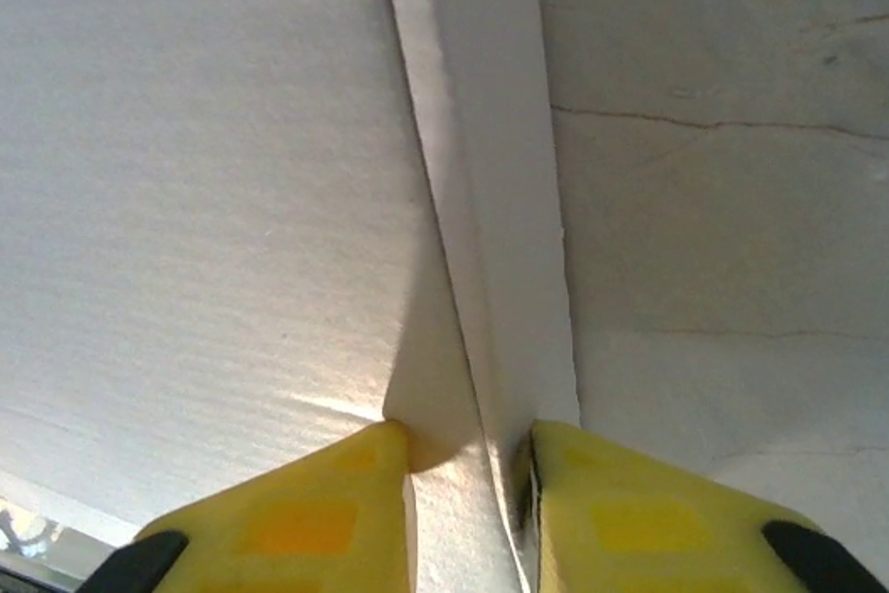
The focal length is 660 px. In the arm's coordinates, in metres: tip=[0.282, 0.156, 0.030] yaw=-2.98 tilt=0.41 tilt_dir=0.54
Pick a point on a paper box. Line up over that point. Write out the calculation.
Paper box: at (246, 204)
Spot straight below the gripper: (472, 457)
Error right in the picture ≈ -0.032 m
Error up in the picture ≈ 0.035 m
Picture right, in the arm's axes = (cos(yaw), sin(yaw)) = (cos(-2.98), sin(-2.98)) = (-0.987, -0.161)
Picture up, in the arm's axes = (-sin(yaw), cos(yaw)) = (0.161, -0.987)
Move = error right * picture right + error up * picture up = -0.032 * (-0.987, -0.161) + 0.035 * (0.161, -0.987) = (0.037, -0.029) m
New position = tip + move = (0.282, 0.156) + (0.037, -0.029) = (0.319, 0.127) m
Distance to move = sqrt(0.037^2 + (-0.029)^2) = 0.047 m
Lined up to begin with (within 0.02 m)? 0.047 >= 0.02, so no
